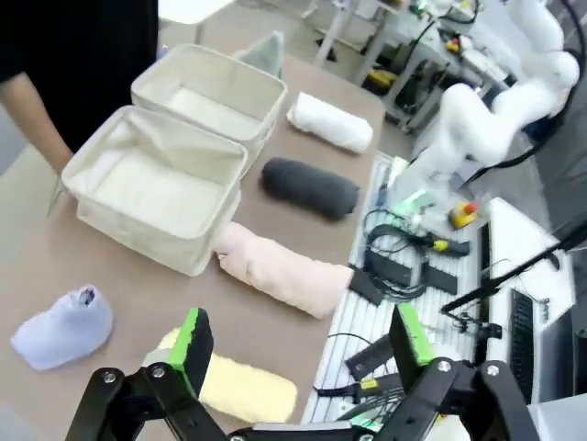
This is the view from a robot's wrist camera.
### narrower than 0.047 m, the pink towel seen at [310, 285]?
No.

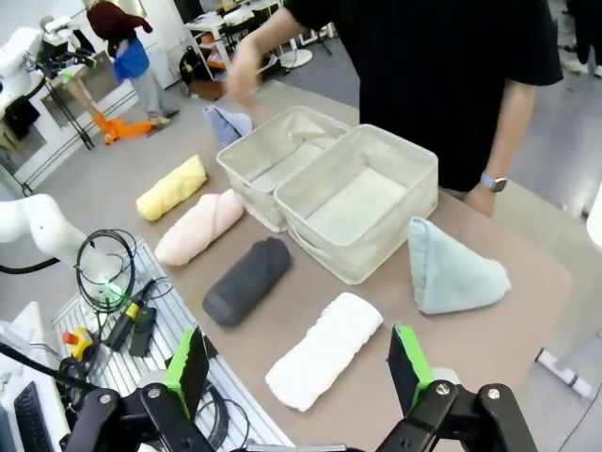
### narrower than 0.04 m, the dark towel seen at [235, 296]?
No.

